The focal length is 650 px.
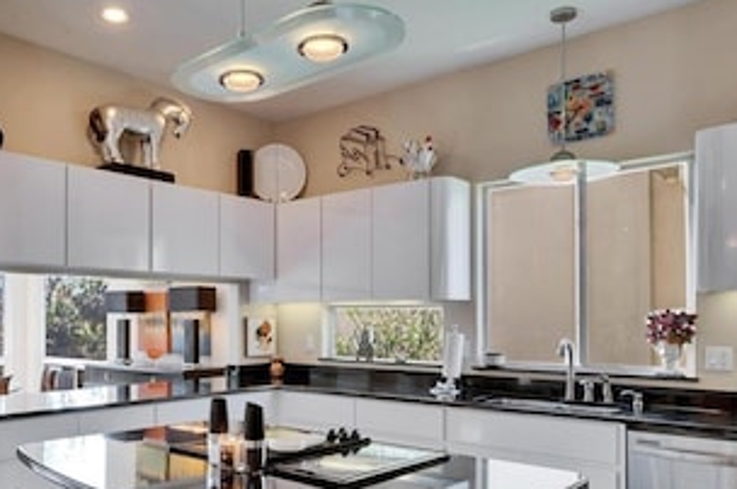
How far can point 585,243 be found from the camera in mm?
4200

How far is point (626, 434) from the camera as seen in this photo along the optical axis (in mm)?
3168

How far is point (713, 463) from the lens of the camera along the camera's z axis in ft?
9.59

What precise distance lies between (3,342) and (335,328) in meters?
4.06

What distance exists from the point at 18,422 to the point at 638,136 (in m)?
3.66

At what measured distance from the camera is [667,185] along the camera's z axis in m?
3.95

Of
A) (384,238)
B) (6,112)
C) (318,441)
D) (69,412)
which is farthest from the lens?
(384,238)

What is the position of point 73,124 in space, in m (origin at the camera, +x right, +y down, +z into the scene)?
(-1.88, -0.74, 4.10)

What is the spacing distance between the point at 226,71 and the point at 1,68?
2.55 meters

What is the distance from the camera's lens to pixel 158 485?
1.54m

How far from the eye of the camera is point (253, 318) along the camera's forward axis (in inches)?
202

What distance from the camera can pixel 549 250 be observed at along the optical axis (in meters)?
4.31

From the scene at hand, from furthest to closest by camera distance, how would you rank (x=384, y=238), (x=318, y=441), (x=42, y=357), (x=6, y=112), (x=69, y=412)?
(x=42, y=357), (x=384, y=238), (x=6, y=112), (x=69, y=412), (x=318, y=441)

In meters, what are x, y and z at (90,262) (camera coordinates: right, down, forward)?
(-1.64, 0.11, 3.70)

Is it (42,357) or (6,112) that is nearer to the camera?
(6,112)

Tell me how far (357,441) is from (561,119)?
283 centimetres

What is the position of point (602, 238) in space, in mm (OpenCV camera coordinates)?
(1376, -4, 4152)

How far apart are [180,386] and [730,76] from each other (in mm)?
3598

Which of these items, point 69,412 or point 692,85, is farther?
point 692,85

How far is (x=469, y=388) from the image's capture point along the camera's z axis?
13.8 feet

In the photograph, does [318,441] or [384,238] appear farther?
[384,238]

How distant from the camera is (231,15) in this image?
12.5 feet

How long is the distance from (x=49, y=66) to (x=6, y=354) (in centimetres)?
406
